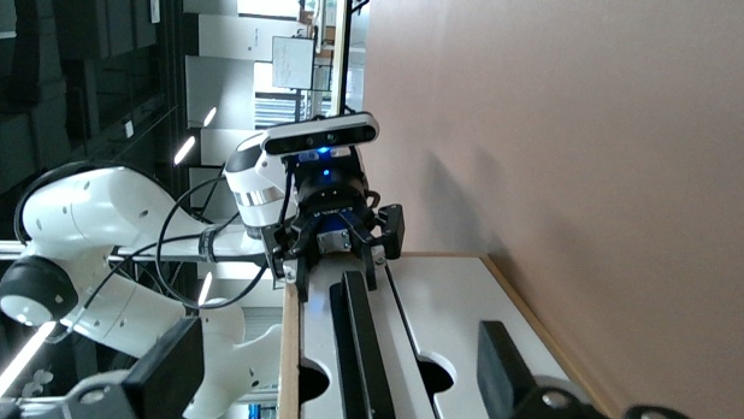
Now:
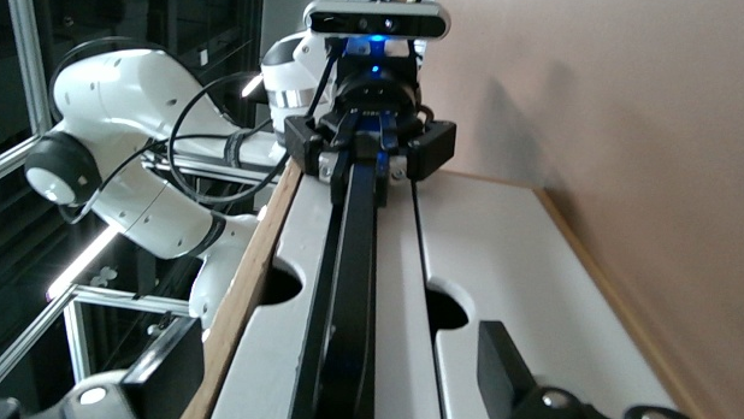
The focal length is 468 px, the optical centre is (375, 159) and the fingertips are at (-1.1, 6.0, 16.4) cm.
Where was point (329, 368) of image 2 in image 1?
out of view
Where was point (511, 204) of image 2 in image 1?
[464, 273]
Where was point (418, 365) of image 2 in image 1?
out of view
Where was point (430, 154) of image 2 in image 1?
[398, 237]
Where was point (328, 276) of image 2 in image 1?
[350, 366]
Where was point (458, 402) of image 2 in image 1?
out of view
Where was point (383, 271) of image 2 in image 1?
[384, 352]
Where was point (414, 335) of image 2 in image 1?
[417, 401]
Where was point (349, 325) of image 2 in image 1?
[382, 405]
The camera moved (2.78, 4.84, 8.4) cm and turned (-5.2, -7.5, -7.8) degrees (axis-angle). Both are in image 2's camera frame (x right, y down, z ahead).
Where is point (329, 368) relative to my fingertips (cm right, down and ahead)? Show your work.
Same point in image 1: out of view, so can't triangulate
Estimated depth ≈ 14.7 cm
Right of the camera = (x - centre x) * depth / focal length = (329 - 375) * 14.7 / 468 = -1.4 cm
Down from the camera = (y - centre y) * depth / focal length = (368 - 159) * 14.7 / 468 = 6.6 cm
Offset = (right, down, depth) - fingertips = (-1.4, 6.6, 14.7) - (-1.1, 6.0, 16.4) = (-0.3, 0.6, -1.7) cm
Is that point where the fingertips would close? yes
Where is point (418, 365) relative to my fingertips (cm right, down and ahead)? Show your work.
Same point in image 1: out of view, so can't triangulate
Estimated depth ≈ 18.5 cm
Right of the camera = (x - centre x) * depth / focal length = (418 - 375) * 18.5 / 468 = 1.7 cm
Down from the camera = (y - centre y) * depth / focal length = (365 - 159) * 18.5 / 468 = 8.1 cm
Offset = (right, down, depth) - fingertips = (1.7, 8.1, 18.5) - (-1.1, 6.0, 16.4) = (2.8, 2.1, 2.1) cm
Is that point where the fingertips would close? no
